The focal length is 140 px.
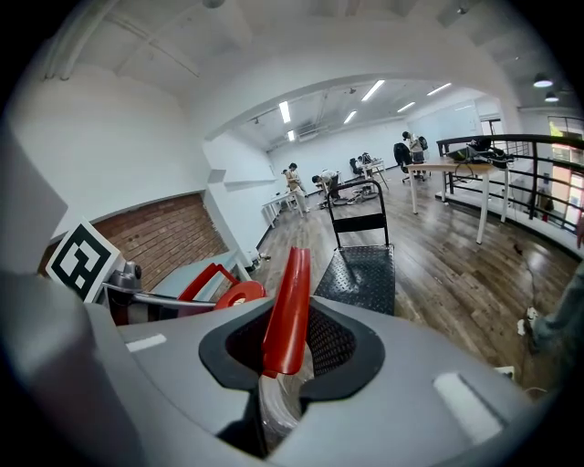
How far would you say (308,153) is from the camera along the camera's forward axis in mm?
5845

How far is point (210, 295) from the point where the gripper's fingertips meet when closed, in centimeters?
68.6

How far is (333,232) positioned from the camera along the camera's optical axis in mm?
2272

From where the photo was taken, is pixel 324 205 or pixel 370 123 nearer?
pixel 324 205

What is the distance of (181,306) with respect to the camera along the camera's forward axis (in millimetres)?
105

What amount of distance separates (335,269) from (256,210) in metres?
2.67

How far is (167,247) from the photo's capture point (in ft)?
3.42

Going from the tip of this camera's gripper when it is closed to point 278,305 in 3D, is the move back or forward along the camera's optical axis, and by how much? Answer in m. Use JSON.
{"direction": "back", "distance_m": 0.026}

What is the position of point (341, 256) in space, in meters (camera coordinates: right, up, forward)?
(0.482, -0.258, 1.323)

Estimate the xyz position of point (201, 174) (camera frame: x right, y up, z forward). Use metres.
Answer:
(-1.231, 0.752, 1.556)

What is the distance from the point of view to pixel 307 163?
236.87 inches

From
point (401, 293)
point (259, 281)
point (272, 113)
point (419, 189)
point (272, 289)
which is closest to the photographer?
point (401, 293)

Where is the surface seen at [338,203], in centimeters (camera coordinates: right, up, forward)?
(116.9, 71.7, 348.3)

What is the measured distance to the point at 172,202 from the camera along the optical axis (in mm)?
1219

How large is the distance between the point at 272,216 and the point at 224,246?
106.64 inches

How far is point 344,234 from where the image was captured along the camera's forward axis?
2032 millimetres

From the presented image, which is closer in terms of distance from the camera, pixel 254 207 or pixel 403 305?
pixel 403 305

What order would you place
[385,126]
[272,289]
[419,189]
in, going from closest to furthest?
[272,289] → [419,189] → [385,126]

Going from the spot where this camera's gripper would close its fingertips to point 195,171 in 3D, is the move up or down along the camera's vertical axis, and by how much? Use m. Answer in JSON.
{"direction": "up", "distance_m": 0.843}

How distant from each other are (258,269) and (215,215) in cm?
101.7

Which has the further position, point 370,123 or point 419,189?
point 370,123

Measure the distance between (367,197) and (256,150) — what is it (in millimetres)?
4287

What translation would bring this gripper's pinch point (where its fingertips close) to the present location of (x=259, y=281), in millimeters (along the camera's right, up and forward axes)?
(-448, -621, 1641)

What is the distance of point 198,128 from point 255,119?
2154 millimetres

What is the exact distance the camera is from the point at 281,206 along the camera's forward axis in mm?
6216

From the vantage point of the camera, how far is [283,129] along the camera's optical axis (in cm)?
468.4

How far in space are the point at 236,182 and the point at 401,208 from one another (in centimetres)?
320.6
